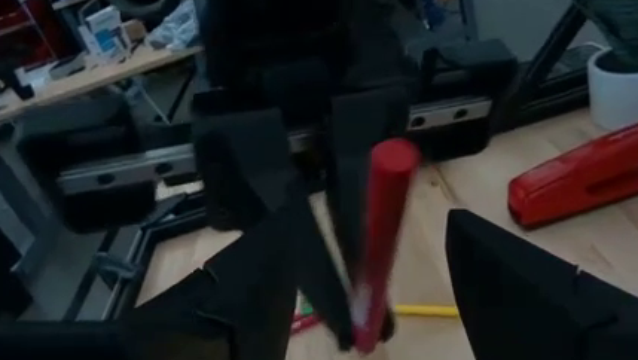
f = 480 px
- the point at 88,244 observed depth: 99 inches
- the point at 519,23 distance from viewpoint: 111 inches
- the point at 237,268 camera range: 3 inches
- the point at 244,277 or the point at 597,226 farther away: the point at 597,226
